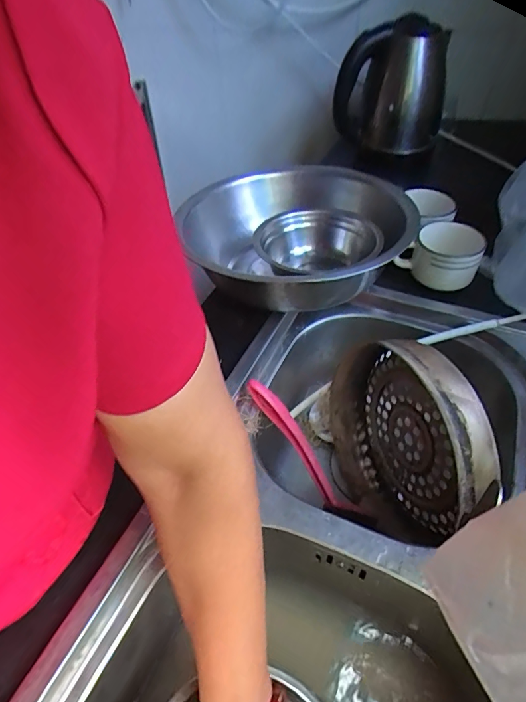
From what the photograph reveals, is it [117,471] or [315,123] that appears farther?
[315,123]

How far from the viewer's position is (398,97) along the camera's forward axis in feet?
2.39

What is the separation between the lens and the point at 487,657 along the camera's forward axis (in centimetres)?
6.7

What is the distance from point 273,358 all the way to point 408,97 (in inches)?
21.24

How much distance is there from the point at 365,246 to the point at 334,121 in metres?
0.37

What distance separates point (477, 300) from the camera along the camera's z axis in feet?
1.82

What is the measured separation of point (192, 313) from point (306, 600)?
33.7 centimetres

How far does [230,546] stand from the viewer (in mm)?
281

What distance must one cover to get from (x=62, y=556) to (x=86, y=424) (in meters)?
0.20

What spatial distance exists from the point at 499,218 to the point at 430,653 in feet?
1.66

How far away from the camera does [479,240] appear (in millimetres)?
547

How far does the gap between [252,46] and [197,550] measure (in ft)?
3.09

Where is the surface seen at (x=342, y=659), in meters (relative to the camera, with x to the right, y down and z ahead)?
(0.073, 0.281, 0.403)

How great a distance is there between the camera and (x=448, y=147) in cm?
87.6

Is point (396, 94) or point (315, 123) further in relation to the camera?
point (315, 123)

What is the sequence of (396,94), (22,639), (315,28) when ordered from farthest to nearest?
1. (315,28)
2. (396,94)
3. (22,639)

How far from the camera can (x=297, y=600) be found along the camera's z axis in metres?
0.43

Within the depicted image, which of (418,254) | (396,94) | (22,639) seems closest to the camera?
(22,639)

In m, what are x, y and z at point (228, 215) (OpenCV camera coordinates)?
(-0.052, -0.202, 0.658)

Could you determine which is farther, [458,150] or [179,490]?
[458,150]

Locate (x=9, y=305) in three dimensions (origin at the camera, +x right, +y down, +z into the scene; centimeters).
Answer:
(-8.8, -1.6, 15.4)

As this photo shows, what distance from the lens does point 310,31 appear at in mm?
848

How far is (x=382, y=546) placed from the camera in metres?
0.38
